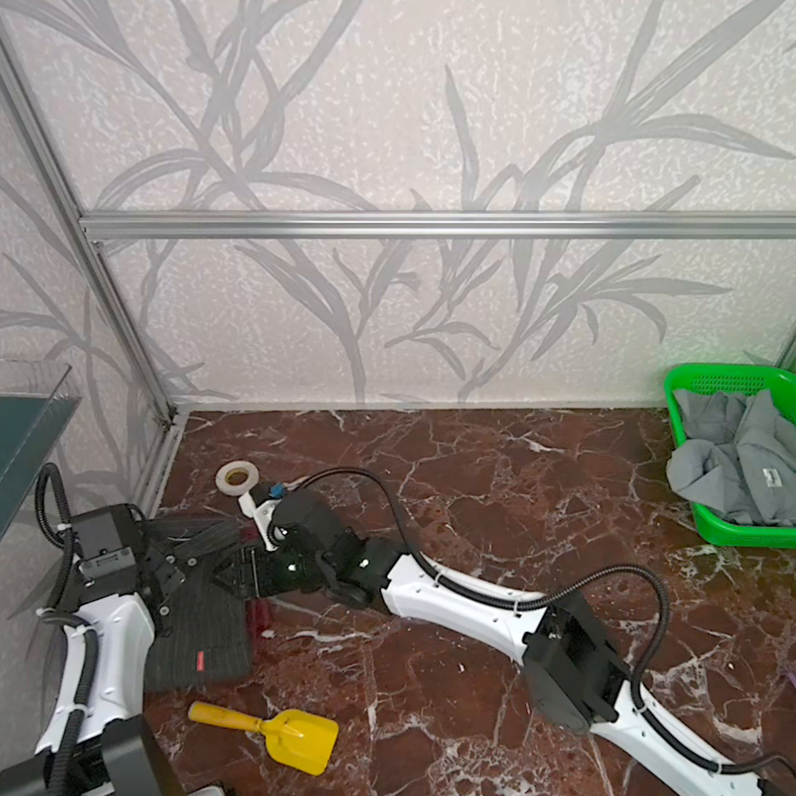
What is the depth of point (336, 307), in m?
1.117
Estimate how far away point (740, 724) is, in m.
0.866
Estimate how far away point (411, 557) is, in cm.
70.8
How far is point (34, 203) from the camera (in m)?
0.898
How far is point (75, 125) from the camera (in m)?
0.870
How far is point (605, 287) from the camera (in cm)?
108.7
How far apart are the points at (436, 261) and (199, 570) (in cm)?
61.7
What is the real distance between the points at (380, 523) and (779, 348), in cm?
81.6
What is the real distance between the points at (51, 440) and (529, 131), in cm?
75.4
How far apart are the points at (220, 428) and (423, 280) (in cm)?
49.1
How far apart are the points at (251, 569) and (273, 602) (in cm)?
21.4
